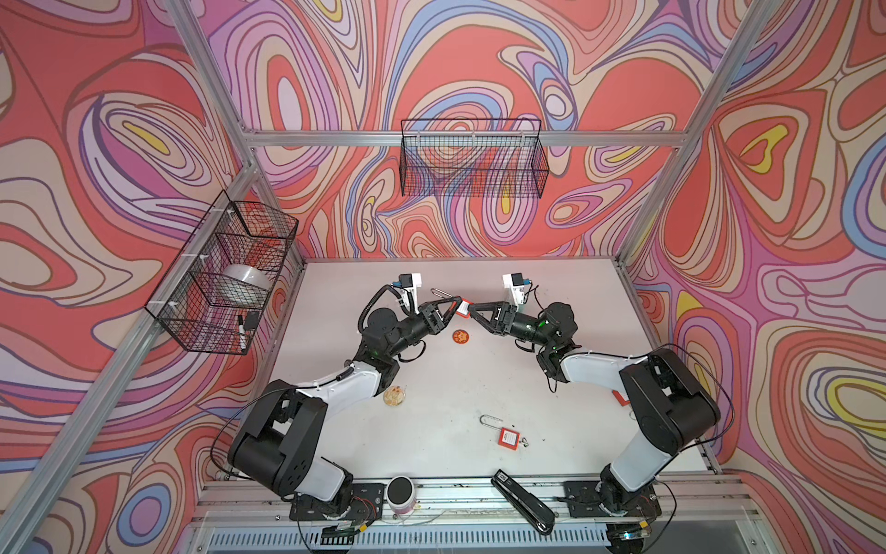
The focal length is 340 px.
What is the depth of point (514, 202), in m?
1.123
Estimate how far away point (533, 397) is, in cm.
90.3
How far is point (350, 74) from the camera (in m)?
0.832
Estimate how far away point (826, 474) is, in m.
0.600
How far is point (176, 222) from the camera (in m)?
0.702
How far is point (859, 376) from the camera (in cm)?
54.8
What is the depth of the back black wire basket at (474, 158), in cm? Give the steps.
True size ~ 23.7 cm
Endpoints: (474, 118), (474, 197)
Size in the image = 197 - 118 = 79 px
Distance = focal length * true size / size in the image = 340 * 23.7 / 79 = 102.0 cm
